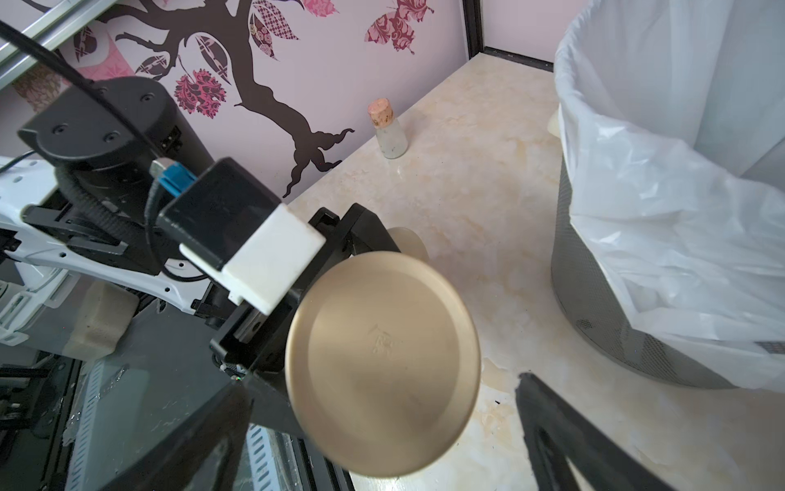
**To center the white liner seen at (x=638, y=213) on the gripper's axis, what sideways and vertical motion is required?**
The gripper should go 11.9 centimeters right and 3.9 centimeters up.

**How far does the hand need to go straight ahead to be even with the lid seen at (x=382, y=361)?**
1.9 centimeters along the approach axis.

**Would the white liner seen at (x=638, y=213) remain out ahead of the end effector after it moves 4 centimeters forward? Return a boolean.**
true

